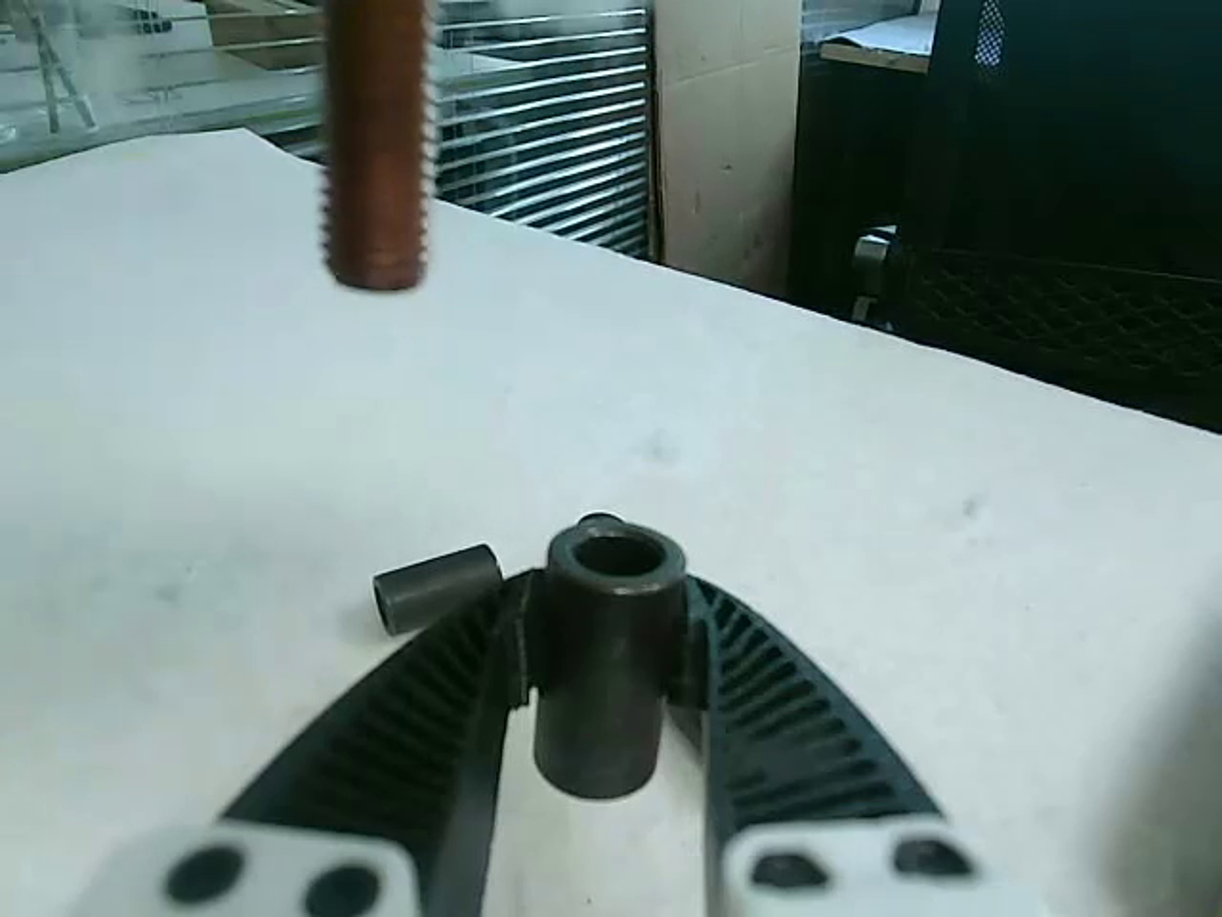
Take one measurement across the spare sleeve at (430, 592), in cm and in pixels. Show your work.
Real size ≈ 3.6 cm
Opposite edges: (379, 607), (500, 572)
Size in the image = √((500 - 379)² + (607 - 572)²) = 126 px
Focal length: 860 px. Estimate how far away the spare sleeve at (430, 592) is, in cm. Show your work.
Depth = focal length · real size / size in the image = 860 · 3.6 / 126 = 24.6 cm
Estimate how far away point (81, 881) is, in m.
0.18
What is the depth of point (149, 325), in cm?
40.0
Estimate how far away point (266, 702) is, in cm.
21.9
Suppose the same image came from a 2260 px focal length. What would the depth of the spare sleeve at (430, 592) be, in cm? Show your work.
Depth = focal length · real size / size in the image = 2260 · 3.6 / 126 = 64.6 cm
